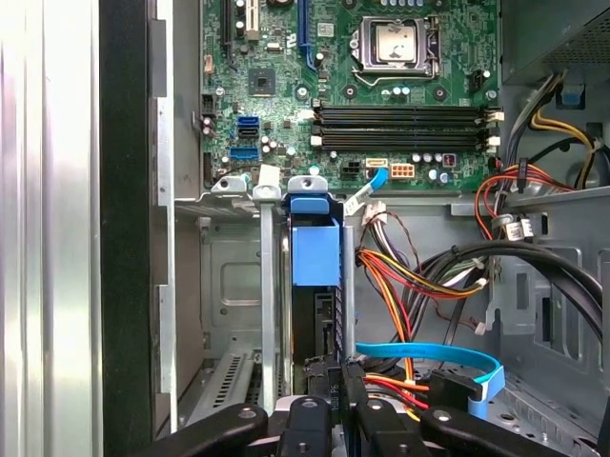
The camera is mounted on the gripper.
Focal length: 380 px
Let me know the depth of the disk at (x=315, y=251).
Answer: Looks like 0.167 meters.
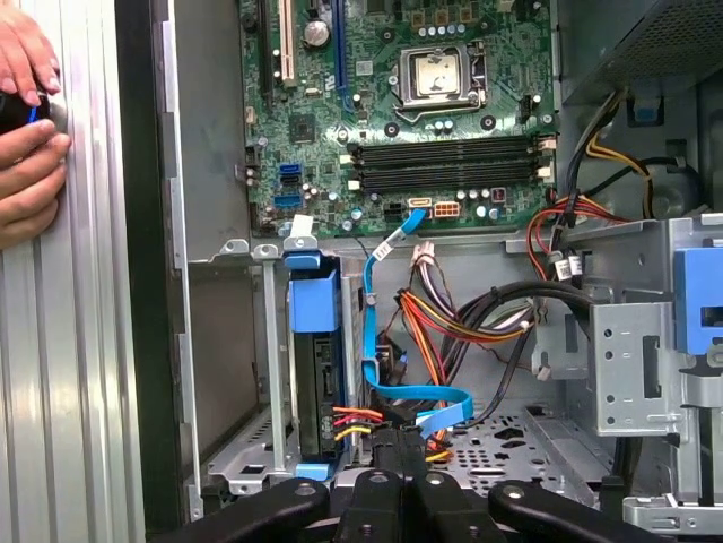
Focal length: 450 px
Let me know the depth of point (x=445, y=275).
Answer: Looks like 0.368 meters.
